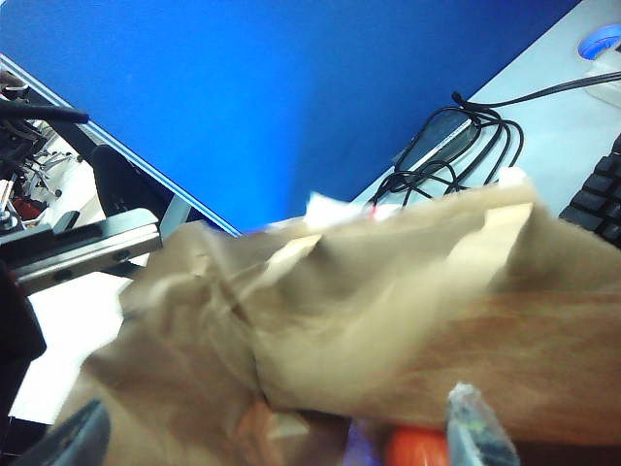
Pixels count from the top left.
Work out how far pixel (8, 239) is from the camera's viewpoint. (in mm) 152 mm
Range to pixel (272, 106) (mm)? 523 mm
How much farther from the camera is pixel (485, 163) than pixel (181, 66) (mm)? 94 mm
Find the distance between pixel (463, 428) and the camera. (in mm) 87 mm
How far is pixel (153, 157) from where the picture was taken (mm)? 503 mm
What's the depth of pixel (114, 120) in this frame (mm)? 465 mm
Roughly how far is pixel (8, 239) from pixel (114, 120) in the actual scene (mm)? 351 mm
